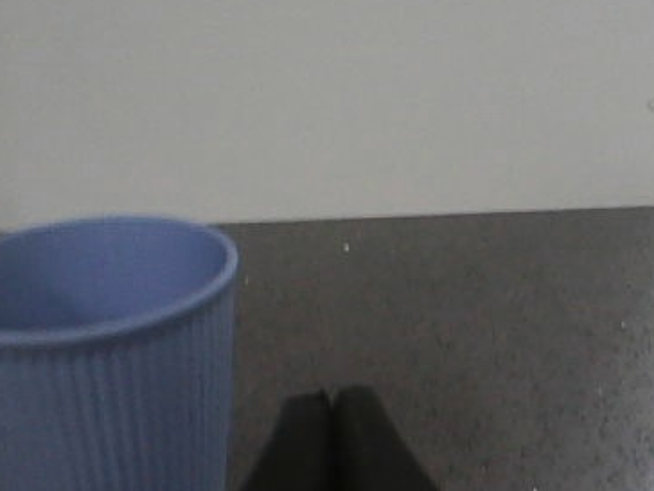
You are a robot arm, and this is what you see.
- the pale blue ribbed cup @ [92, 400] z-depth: 21cm.
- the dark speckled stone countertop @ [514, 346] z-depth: 41cm.
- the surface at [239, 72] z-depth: 54cm.
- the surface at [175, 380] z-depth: 22cm.
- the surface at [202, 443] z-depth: 24cm.
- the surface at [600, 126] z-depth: 55cm.
